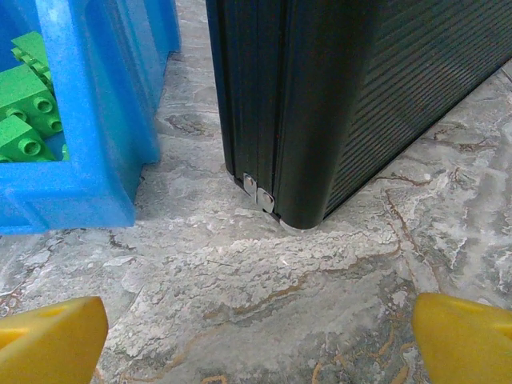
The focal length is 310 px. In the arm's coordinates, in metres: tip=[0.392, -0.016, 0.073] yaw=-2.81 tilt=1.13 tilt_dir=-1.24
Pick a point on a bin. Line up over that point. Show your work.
Bin: at (109, 48)
Going straight down, the gripper lands at: (260, 354)
Error right in the image ≈ -0.063 m
Error up in the image ≈ 0.099 m
Image right, in the arm's axes = (cos(yaw), sin(yaw)) = (cos(-2.81), sin(-2.81)) = (-0.946, -0.326)
Image up, in the arm's axes = (-sin(yaw), cos(yaw)) = (0.326, -0.946)
Move = error right × image right + error up × image up = -0.063 × (-0.946, -0.326) + 0.099 × (0.326, -0.946) = (0.092, -0.073) m
Goal = tip + move = (0.392, -0.016) + (0.092, -0.073) = (0.484, -0.089) m
Length of the move = √(0.092² + (-0.073)²) = 0.117 m
Lined up before moving (within 0.02 m)? 0.117 ≥ 0.02, so no
